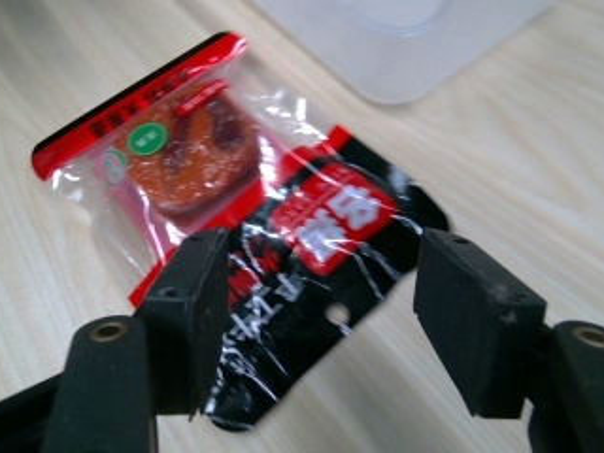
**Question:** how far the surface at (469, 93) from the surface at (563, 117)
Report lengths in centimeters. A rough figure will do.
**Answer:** roughly 4 cm

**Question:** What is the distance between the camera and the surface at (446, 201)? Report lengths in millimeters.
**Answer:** roughly 176 mm

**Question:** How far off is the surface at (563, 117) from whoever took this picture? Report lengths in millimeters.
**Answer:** roughly 192 mm

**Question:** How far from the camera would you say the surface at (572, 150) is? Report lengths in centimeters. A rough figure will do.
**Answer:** roughly 18 cm

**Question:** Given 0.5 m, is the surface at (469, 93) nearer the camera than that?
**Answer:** yes

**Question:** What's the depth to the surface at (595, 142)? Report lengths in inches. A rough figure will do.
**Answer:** roughly 7 in

